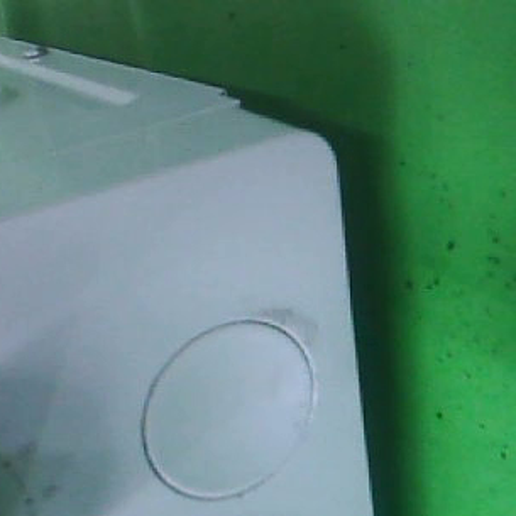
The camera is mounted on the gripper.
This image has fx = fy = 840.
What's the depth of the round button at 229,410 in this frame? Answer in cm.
15.2 cm

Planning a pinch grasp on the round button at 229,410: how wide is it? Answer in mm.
35 mm

